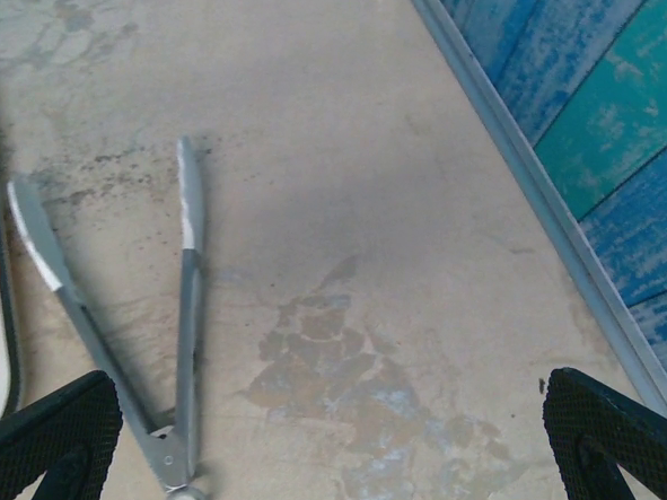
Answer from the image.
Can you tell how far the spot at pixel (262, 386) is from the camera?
approx. 10.8 inches
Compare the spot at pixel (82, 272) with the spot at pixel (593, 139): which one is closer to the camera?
the spot at pixel (82, 272)
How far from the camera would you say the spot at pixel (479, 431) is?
approx. 10.8 inches
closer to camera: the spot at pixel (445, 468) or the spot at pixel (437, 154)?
the spot at pixel (445, 468)
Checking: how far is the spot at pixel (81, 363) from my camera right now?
approx. 10.7 inches
